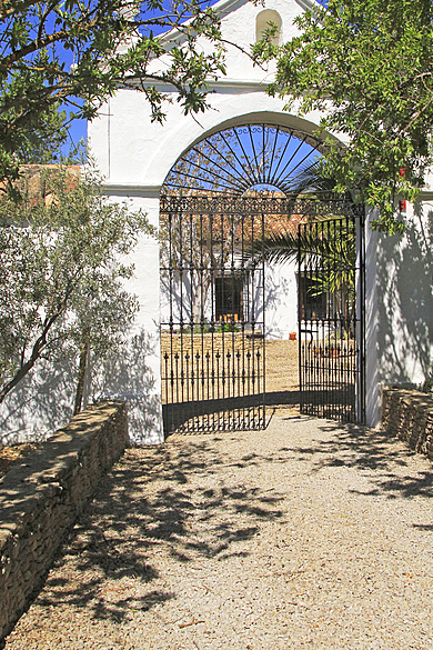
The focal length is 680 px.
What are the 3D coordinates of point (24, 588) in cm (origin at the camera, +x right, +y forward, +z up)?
(-106, 383, -146)

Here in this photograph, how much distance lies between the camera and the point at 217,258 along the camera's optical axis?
66.2 feet

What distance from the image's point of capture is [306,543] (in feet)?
15.8

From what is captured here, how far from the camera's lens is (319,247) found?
10.2 m

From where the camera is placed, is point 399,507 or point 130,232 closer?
point 399,507

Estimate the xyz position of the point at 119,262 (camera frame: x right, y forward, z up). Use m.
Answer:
(-1.10, 7.90, 0.71)

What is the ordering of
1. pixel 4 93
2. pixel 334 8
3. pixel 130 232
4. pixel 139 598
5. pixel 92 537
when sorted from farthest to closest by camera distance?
pixel 130 232 > pixel 334 8 > pixel 92 537 > pixel 139 598 > pixel 4 93

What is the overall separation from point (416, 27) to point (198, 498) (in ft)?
14.3

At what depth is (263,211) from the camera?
8733mm

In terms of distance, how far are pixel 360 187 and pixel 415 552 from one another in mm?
3924

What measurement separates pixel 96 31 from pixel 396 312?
6.21 metres

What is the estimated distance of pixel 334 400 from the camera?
11.5 m

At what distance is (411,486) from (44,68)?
4.70 m

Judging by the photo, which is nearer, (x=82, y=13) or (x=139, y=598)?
(x=82, y=13)

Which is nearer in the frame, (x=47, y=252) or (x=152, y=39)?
(x=152, y=39)

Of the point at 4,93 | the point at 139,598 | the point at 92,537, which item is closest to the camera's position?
the point at 4,93

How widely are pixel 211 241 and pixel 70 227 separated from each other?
1678mm

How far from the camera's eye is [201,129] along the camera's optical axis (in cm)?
809

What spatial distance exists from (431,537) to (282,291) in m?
18.3

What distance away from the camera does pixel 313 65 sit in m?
6.10

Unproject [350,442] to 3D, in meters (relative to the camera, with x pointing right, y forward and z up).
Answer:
(1.61, 8.00, -1.41)

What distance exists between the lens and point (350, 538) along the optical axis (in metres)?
4.90

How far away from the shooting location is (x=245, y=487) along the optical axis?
6322 mm
